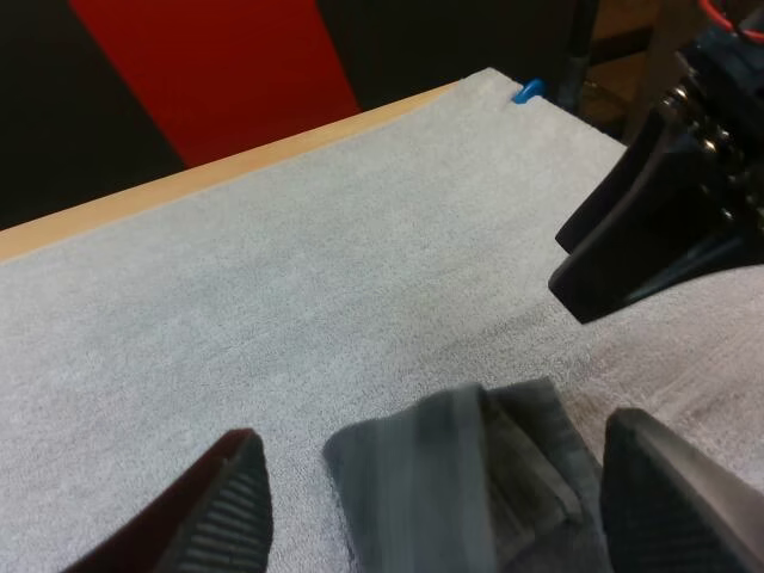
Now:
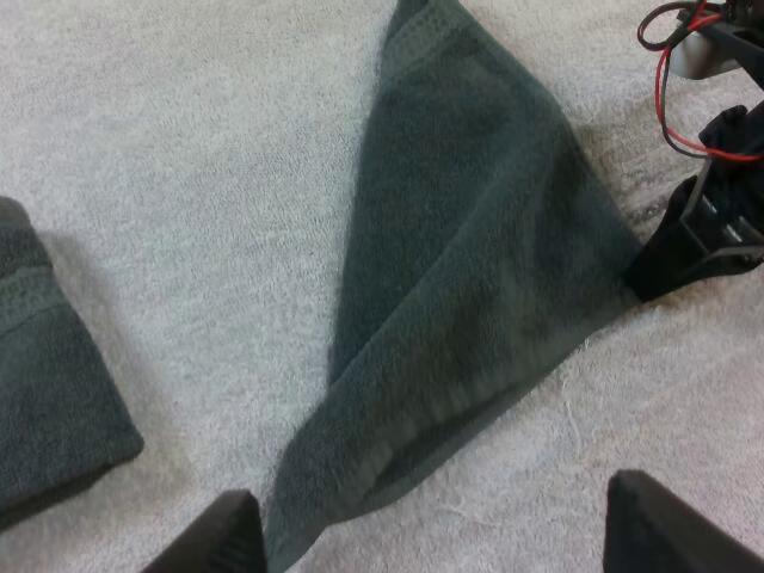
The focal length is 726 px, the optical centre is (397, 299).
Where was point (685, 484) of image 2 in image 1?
out of view
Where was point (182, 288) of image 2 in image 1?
out of view
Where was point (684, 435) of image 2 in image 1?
out of view
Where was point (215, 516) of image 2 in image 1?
on the gripper
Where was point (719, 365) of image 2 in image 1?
out of view
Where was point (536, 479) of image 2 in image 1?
out of view
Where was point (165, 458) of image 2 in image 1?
out of view
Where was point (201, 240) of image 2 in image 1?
out of view
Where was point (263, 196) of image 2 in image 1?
out of view
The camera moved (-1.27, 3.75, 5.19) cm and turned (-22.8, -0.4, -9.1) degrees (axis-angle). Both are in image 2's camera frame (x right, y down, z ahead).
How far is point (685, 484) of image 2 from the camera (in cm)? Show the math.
Match in image 1: out of view, so can't triangulate
Depth ≈ 33.6 cm
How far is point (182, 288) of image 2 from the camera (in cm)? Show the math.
Match in image 1: out of view, so can't triangulate
Depth ≈ 34.9 cm
